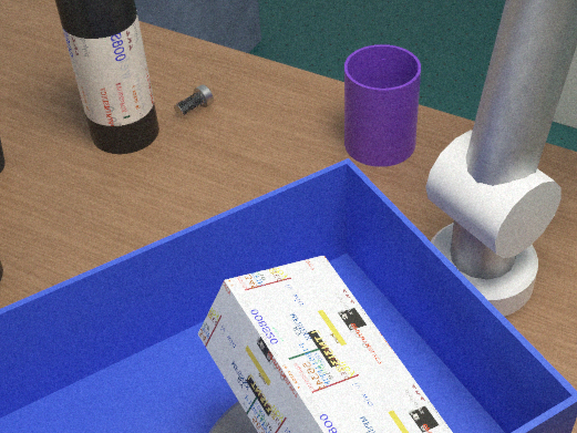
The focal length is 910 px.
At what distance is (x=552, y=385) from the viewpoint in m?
0.642

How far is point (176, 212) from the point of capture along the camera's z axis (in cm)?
94.3

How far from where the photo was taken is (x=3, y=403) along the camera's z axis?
2.504 feet

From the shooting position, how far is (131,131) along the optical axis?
3.256ft

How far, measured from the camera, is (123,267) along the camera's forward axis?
0.738 m

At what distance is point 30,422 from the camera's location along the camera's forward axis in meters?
0.767

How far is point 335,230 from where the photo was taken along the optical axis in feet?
2.805

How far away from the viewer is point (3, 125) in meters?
1.056

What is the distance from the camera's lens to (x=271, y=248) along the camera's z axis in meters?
0.822

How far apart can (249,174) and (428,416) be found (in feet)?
1.413

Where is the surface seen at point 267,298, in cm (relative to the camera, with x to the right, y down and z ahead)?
(-1.5, 5.7, 63.5)

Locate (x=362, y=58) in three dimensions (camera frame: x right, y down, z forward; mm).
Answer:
(79, -168, 963)

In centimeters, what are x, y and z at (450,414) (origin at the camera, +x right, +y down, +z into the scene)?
(13.5, 16.6, 75.1)
